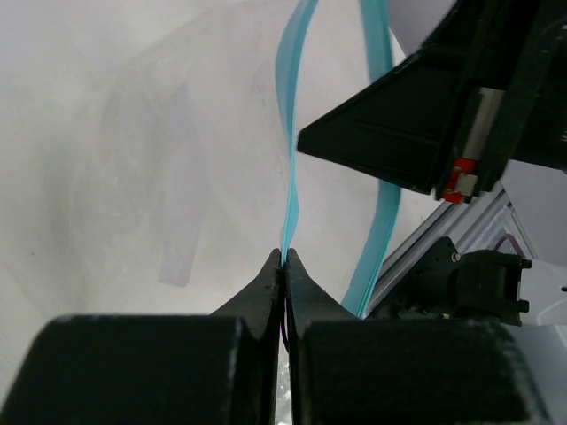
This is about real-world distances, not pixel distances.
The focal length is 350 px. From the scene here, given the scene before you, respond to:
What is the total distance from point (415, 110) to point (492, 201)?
0.58 m

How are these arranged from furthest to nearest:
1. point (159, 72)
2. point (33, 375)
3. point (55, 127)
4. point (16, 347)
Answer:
1. point (159, 72)
2. point (55, 127)
3. point (16, 347)
4. point (33, 375)

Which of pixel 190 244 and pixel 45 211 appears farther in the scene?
pixel 190 244

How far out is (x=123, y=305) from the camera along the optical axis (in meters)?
0.32

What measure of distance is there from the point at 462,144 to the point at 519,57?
0.04 meters

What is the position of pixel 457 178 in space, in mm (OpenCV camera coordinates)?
(76, -14, 152)

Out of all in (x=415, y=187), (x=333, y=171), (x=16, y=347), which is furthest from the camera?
(x=333, y=171)

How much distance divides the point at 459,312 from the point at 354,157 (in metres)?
0.33

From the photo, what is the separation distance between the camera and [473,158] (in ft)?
0.49

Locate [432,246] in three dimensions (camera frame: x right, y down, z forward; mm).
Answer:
(227, 57, 529)

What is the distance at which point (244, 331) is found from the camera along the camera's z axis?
0.04 m

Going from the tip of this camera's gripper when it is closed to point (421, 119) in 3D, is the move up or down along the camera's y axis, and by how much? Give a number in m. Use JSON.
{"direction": "up", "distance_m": 0.061}

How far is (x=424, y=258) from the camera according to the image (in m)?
0.51

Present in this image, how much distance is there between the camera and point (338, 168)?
481 mm

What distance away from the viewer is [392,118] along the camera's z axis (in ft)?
0.56

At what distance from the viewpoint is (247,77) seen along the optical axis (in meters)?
0.43

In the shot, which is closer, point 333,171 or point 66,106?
point 66,106

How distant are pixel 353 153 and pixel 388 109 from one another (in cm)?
2.8

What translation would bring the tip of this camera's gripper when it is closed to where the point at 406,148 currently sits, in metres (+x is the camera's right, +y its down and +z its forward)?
(0.062, -0.048, 0.021)

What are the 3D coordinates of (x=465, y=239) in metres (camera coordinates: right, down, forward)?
(0.305, 0.051, 0.580)

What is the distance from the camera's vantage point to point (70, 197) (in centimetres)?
31.7

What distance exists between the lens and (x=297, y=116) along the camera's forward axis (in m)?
0.46

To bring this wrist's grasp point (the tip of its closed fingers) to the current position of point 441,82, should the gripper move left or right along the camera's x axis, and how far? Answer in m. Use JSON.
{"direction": "right", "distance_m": 0.073}

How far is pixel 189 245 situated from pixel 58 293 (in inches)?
4.77

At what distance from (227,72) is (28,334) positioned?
33.5 centimetres

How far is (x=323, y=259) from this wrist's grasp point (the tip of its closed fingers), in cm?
30.0

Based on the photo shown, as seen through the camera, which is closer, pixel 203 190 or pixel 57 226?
pixel 57 226
